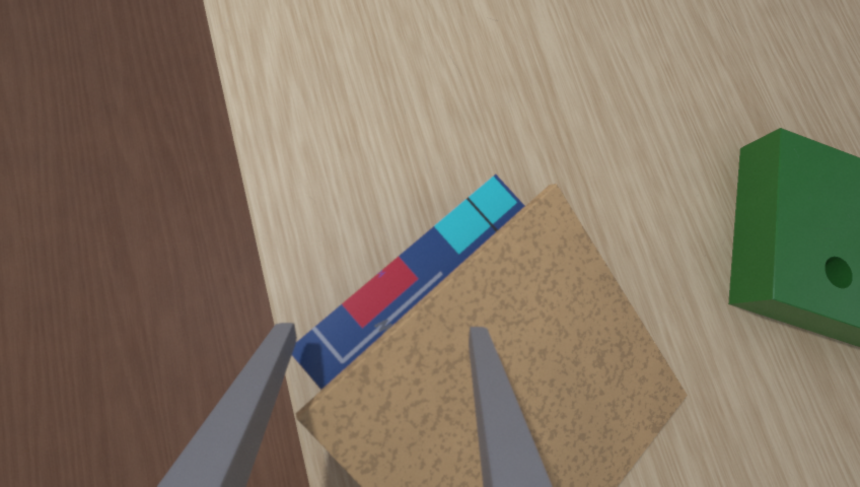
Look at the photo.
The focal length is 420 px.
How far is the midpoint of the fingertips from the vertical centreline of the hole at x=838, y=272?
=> 24 centimetres
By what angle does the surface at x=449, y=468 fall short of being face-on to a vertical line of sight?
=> 18 deg
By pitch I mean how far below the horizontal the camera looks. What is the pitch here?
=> 73 deg
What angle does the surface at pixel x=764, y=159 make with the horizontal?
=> 90 deg
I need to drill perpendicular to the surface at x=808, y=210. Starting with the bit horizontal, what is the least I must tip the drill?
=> 90 deg
